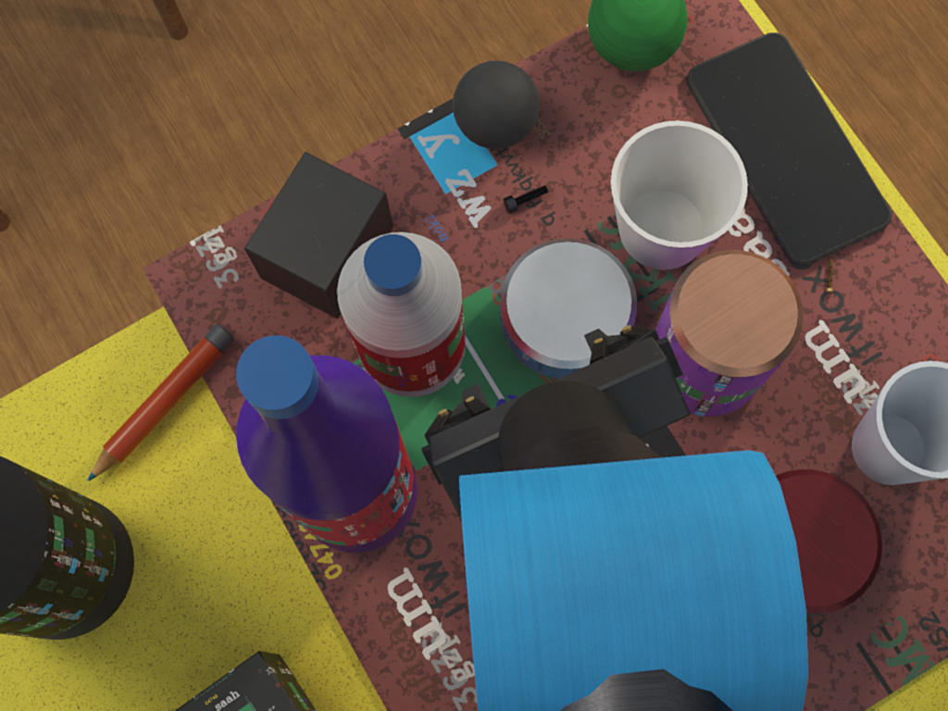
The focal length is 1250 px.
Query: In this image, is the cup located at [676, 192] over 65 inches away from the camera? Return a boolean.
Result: False
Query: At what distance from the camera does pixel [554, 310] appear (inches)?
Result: Roughly 30.4 inches from the viewpoint.
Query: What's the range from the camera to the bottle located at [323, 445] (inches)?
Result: The camera is 21.7 inches from the bottle located at [323, 445].
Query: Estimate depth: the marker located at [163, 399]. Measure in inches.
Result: Roughly 30.7 inches.
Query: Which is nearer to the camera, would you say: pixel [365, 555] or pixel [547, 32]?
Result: Closer: pixel [365, 555]
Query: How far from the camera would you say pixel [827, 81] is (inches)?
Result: 71.0 inches.
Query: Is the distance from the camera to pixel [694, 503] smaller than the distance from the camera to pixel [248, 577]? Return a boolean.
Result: True
